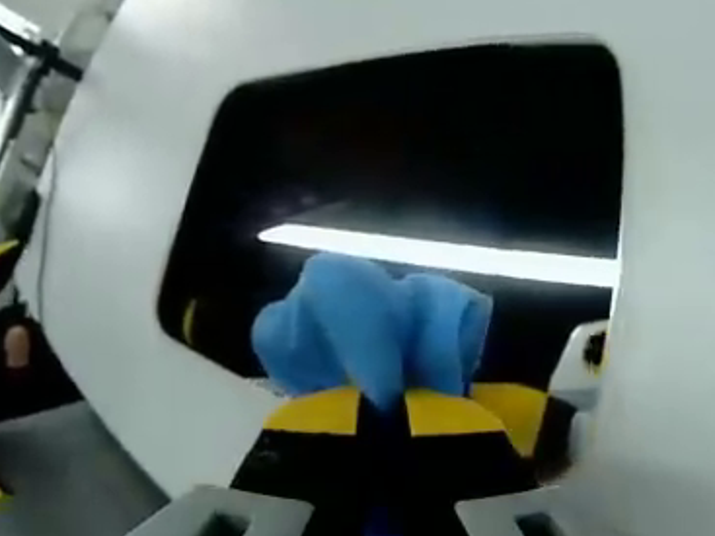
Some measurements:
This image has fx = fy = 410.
is the camera less than 21 cm away from the surface at column 76, row 326
(yes/no) -> no
Give the 3D distance separating the surface at column 462, row 289 and the surface at column 271, row 345. A rough figure will do. -> about 6 cm
What is the depth separation between the surface at column 129, row 63 and the surface at column 53, row 24, the farther of the two? A rough figure will do. -> about 253 cm
please estimate depth for the surface at column 462, row 289
A rough figure will do. -> about 12 cm
The surface at column 271, row 345: more than 25 cm from the lens or not? (yes/no) -> no
The surface at column 75, row 375 vs the surface at column 602, row 484: how much deeper into the scene is the first? A rough figure will do. -> about 21 cm
